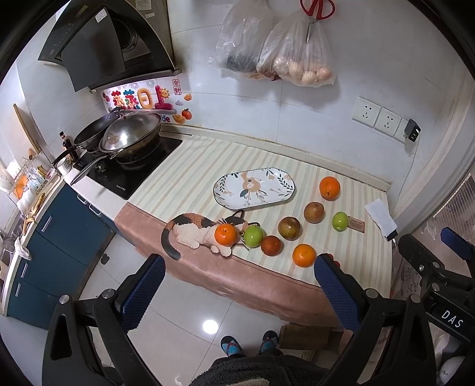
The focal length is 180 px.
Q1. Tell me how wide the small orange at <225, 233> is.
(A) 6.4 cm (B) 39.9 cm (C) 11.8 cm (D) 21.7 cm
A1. A

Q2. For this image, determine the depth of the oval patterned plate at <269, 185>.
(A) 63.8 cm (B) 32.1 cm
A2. A

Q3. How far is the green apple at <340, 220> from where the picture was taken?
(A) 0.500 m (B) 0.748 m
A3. A

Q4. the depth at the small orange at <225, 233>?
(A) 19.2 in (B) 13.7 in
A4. A

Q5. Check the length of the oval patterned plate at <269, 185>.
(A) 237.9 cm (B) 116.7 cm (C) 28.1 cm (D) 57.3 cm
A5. C

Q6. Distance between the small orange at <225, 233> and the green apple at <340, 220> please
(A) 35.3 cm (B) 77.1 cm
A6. A

